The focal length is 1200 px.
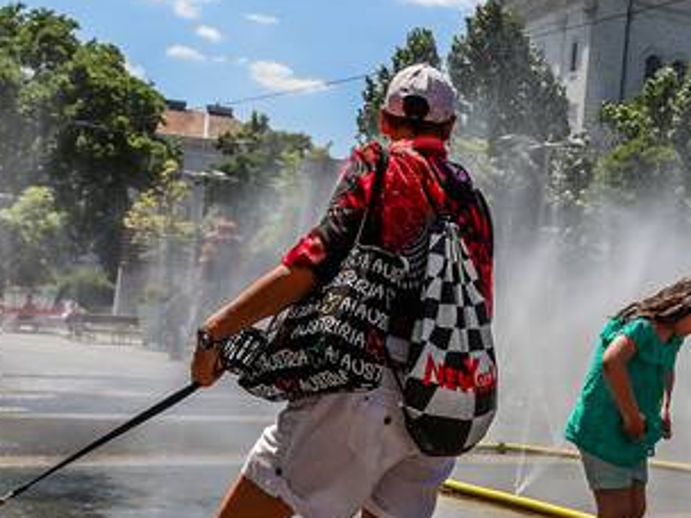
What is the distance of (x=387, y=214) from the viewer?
118 inches

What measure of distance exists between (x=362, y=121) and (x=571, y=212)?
979 cm

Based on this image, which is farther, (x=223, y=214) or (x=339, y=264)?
(x=223, y=214)

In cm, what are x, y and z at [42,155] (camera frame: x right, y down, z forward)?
(-1541, -537, 6323)

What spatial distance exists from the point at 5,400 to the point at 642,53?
2265 inches

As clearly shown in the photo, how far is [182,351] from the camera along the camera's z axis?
34.8m

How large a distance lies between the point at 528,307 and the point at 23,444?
2765 centimetres

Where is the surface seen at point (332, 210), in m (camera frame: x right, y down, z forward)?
(-0.03, -0.12, 3.01)

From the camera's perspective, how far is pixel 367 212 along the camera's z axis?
3.00 m

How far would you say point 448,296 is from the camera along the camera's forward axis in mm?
2959

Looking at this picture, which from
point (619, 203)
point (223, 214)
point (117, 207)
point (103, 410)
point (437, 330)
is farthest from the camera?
point (117, 207)

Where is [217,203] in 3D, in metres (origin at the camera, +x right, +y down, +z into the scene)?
(-6.07, -2.72, 58.39)

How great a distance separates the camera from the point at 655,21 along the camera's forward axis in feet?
219

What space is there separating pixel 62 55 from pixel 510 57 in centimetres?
2488

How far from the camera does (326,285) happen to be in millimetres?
2992

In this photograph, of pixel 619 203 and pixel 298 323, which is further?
pixel 619 203

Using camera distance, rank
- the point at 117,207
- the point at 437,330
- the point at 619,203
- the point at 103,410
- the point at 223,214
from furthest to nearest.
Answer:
the point at 117,207 > the point at 223,214 > the point at 619,203 > the point at 103,410 > the point at 437,330

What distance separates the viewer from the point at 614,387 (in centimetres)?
530

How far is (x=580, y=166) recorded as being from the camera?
51796 millimetres

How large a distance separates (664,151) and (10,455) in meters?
41.1

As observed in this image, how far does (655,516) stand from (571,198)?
42714mm

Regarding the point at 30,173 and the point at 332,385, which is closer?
the point at 332,385

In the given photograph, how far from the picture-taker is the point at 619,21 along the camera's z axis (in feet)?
216
